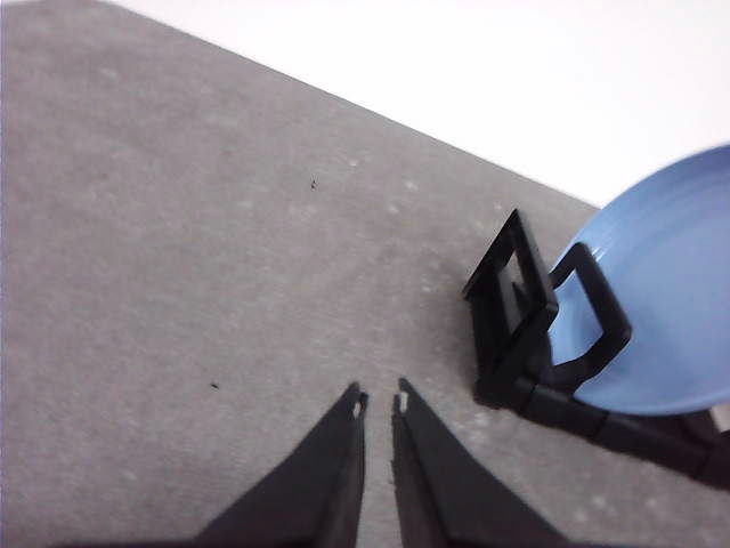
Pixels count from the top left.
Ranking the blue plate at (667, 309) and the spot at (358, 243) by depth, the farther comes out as the spot at (358, 243).
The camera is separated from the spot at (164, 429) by 22 cm.
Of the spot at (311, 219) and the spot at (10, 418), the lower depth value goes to the spot at (10, 418).
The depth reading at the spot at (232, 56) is 67 cm.
